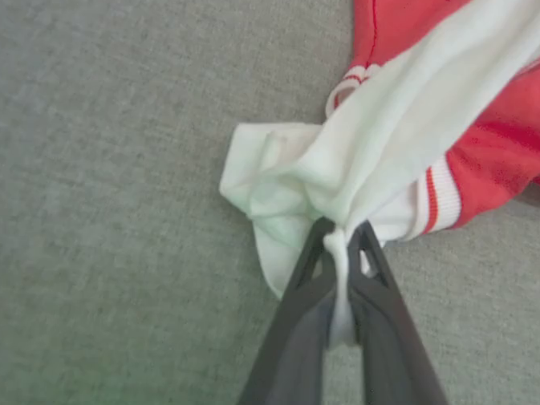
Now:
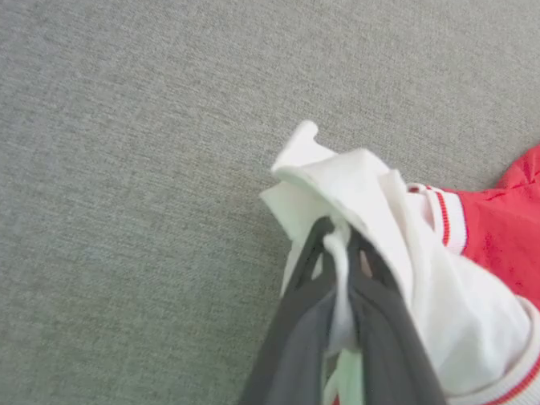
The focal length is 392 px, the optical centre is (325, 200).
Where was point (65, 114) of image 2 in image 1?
out of view
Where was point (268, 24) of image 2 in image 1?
[223, 260]
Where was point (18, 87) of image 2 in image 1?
out of view
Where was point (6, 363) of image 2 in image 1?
out of view
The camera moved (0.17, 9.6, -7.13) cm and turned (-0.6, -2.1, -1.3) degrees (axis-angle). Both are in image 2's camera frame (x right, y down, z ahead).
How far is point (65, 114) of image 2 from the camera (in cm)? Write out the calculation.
Same point in image 1: out of view, so can't triangulate
Depth by eye ≈ 13.2 cm
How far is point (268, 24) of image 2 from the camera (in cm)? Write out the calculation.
Same point in image 1: (223, 260)
Lens distortion: small
Without the rotation = (223, 260) rotated by (0.6, 2.1, 1.3) degrees = (237, 253)
Shift in y = 253 − 24 = 229 px
Pixels from centre = 253 − 200 = 53 px
Depth = (focal length × move down − pixels from centre × move ahead) / shift = (392 × 9.6 − 53 × (-7.13)) / 229 = (3763.2 − (-377.89)) / 229 = 4141.09 / 229 = 18.1 cm
